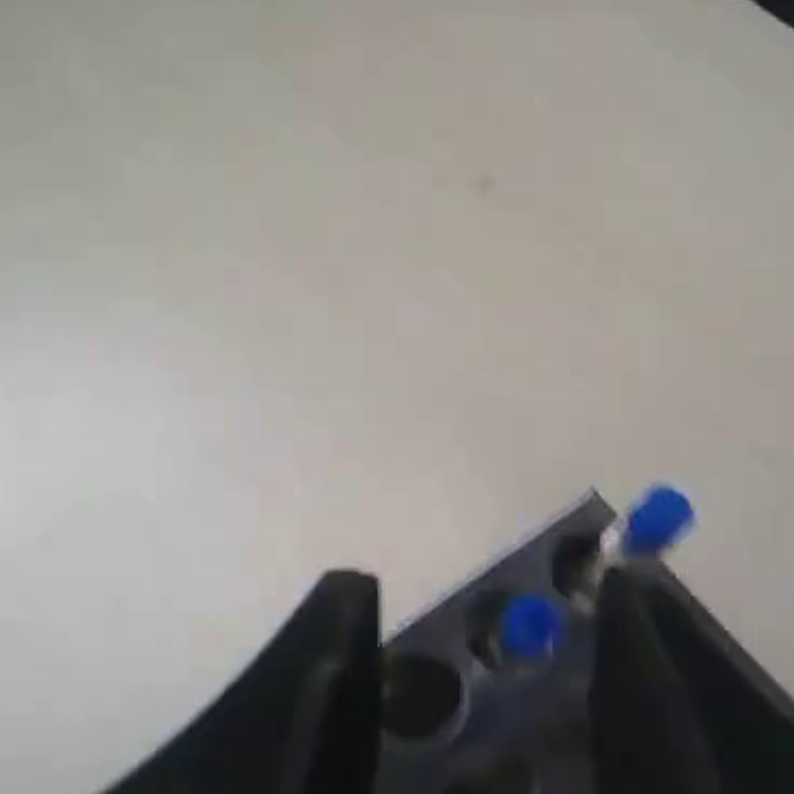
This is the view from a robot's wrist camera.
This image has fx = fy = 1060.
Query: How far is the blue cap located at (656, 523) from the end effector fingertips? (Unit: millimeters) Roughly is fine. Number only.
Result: 120
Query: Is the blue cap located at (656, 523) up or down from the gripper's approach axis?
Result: down
